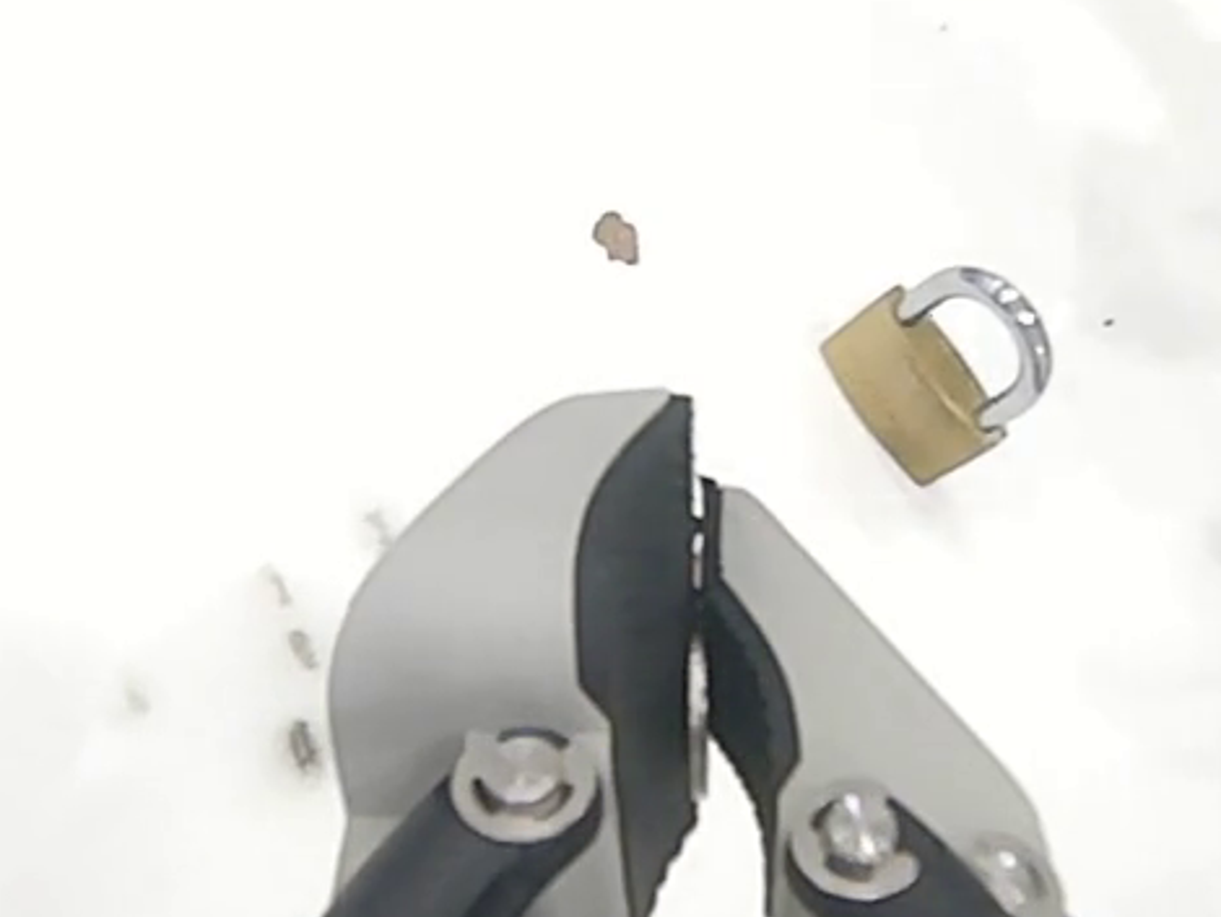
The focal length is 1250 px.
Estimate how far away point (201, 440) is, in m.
0.251
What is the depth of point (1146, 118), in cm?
38.7
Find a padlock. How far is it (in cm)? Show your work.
Position in the image: (941, 377)
Edge pixels: (897, 289), (999, 443)
Span in the image = sqrt((999 - 897)^2 + (443 - 289)^2) = 185 px
Actual span ≈ 4.3 cm
Distance = focal length * actual span / span in the image = 1250 * 4.3 / 185 = 29.1 cm
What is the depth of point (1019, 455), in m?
0.334
